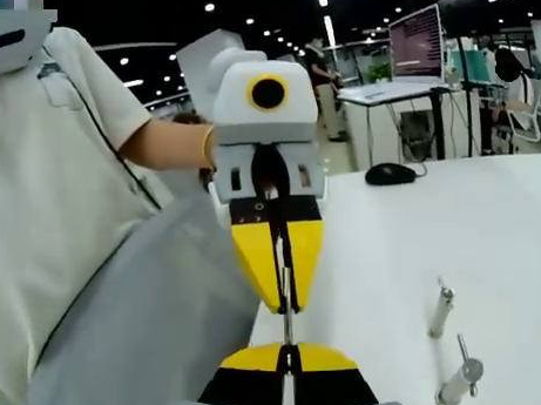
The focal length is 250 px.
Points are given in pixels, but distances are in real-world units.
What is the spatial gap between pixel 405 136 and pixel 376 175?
2.19m

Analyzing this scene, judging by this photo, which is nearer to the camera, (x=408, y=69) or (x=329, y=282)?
(x=329, y=282)

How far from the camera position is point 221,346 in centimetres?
26.8

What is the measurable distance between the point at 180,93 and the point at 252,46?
183.2 cm

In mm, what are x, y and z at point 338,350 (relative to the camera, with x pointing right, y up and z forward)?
(67, -144, 208)

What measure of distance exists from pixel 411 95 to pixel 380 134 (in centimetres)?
154.9

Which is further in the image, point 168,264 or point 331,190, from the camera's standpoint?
point 331,190

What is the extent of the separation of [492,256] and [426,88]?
0.47 meters

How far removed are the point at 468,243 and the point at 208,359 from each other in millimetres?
377

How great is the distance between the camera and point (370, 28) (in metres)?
4.10

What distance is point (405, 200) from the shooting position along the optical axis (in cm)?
40.7

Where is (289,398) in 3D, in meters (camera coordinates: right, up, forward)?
(0.015, -0.177, 0.175)

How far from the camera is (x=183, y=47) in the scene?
390.3 centimetres

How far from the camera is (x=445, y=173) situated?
17.56 inches

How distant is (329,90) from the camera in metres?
3.37

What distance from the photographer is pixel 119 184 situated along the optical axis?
0.27 meters

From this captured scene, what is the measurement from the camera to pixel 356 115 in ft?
6.42

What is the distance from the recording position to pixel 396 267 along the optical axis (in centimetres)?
28.0

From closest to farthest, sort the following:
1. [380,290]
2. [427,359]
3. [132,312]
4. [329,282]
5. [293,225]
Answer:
[293,225] < [427,359] < [132,312] < [380,290] < [329,282]

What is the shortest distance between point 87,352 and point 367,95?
781 mm

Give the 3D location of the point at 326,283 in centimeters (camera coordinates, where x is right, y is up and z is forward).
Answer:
(7.1, -10.1, 29.7)

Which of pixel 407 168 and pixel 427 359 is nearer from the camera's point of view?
pixel 427 359

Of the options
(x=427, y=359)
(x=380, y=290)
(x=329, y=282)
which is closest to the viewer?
(x=427, y=359)
